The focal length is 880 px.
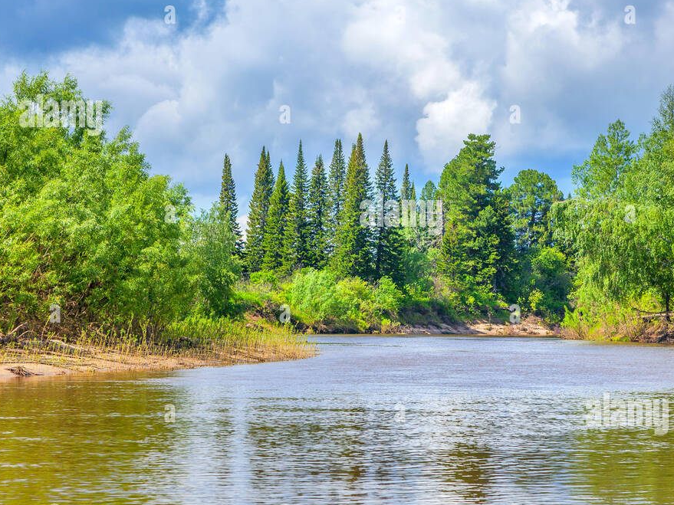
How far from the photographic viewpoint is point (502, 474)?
51.7 ft

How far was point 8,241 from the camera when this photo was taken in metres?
43.0

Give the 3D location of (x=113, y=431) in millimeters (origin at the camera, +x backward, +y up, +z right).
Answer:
(-21671, -4285, -5347)

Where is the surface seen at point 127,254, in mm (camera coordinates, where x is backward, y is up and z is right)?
(-51148, -87, -11817)

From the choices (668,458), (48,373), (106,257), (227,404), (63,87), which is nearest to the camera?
(668,458)

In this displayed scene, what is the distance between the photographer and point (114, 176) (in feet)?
193

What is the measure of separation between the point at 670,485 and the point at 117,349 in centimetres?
3868

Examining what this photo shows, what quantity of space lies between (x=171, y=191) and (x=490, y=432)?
41.8 meters

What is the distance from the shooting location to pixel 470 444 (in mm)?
19934

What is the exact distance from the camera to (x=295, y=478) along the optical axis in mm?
15340

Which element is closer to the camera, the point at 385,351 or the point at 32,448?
the point at 32,448

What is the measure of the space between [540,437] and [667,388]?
17.0 meters

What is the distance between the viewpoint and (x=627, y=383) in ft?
125

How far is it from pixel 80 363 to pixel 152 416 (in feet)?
67.3

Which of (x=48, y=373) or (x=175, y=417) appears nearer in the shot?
(x=175, y=417)

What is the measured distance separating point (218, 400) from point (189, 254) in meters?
28.3

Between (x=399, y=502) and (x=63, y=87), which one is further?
(x=63, y=87)

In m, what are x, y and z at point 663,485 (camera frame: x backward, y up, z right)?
(-14.49, -3.91, 5.47)

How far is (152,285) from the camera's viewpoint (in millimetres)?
52351

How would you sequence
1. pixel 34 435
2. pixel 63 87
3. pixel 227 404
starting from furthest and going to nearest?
pixel 63 87 > pixel 227 404 > pixel 34 435

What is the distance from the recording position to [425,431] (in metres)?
22.1

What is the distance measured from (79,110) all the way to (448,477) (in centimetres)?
5957

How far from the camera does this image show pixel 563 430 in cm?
2238
